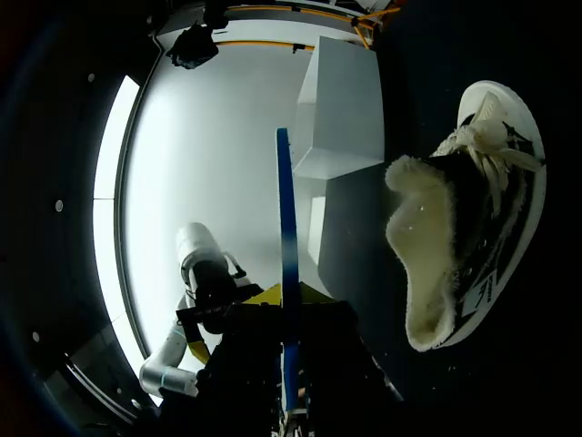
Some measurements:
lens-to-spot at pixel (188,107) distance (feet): 4
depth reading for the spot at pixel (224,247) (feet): 5
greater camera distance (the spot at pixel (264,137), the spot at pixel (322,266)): spot at pixel (264,137)
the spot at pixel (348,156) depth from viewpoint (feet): 1
